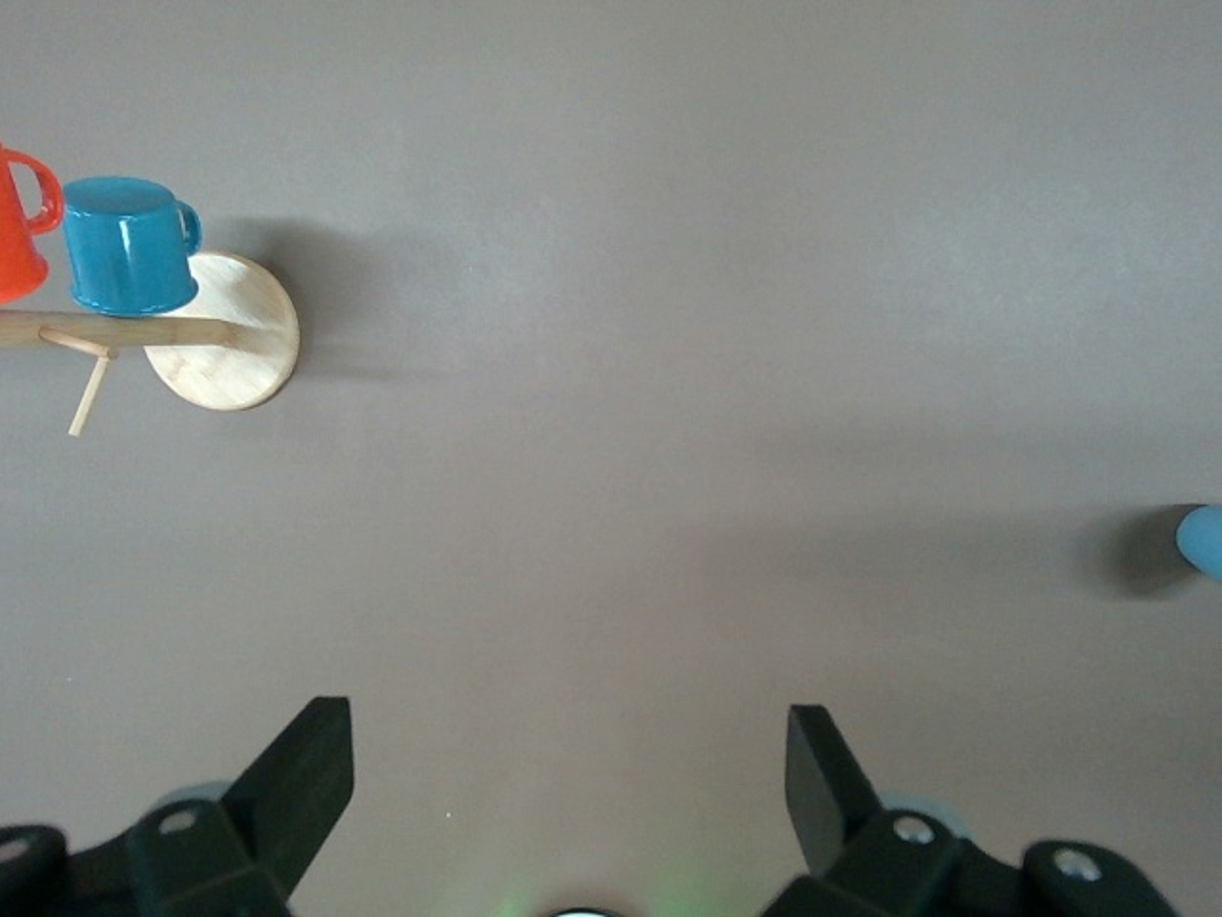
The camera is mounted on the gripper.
Which is farther from the spot the photo was taken from, the wooden mug stand or the blue cup at (128, 234)?

The wooden mug stand

Not the length, the width: how wide is the blue cup at (128, 234)?

0.083 m

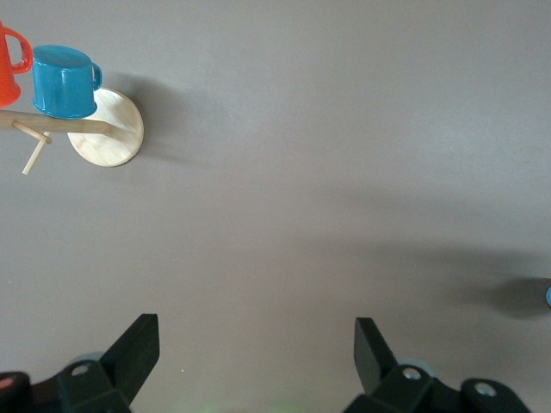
Which is farther from the spot the photo was taken from, the blue cup or the wooden mug stand?

The wooden mug stand

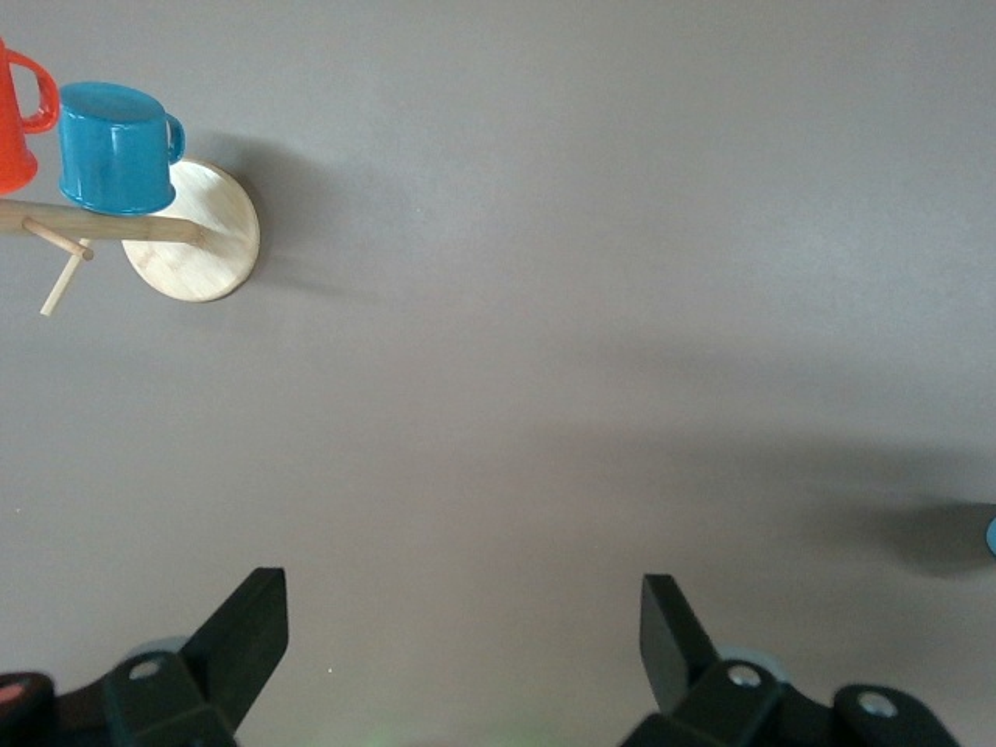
Which is farther from the spot the photo was taken from, the wooden mug stand or the blue cup?

The wooden mug stand

